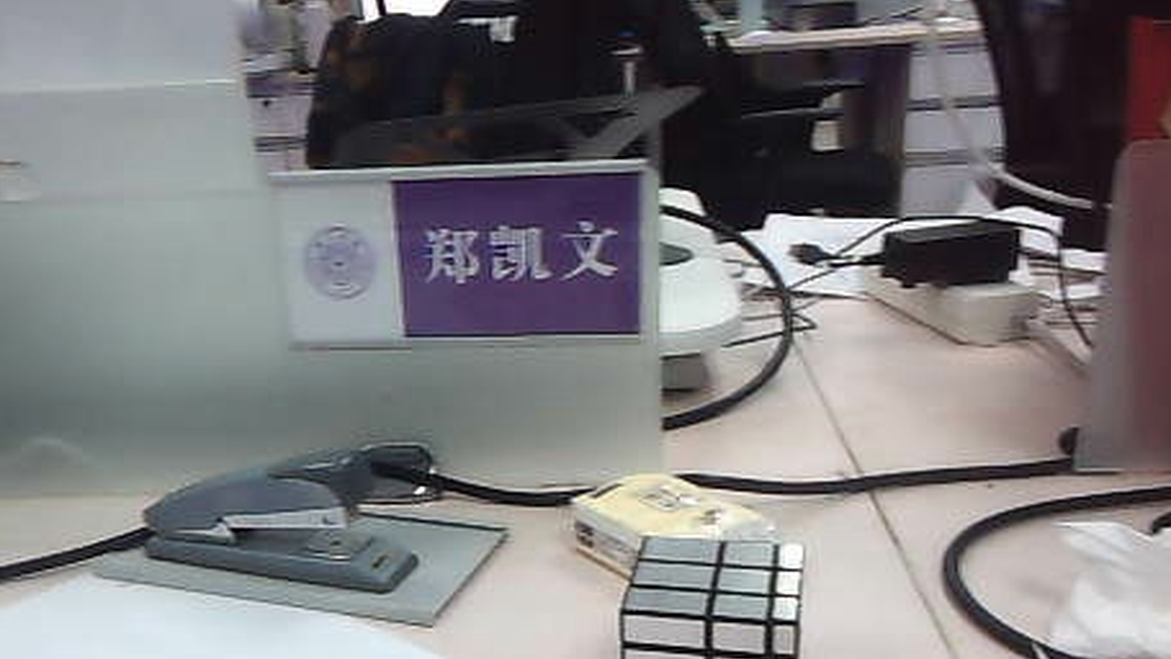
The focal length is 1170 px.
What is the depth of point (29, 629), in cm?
51.9
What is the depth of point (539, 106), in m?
0.824
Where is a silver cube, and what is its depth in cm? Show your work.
Location: (711, 652)
Edge pixels: (620, 647), (800, 654)
Apparent size = sqrt((800 - 620)**2 + (654 - 647)**2) = 180 px
Real size ~ 5.8 cm
Distance = focal length * real size / apparent size = 1170 * 5.8 / 180 = 37.7 cm
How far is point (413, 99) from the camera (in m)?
3.042
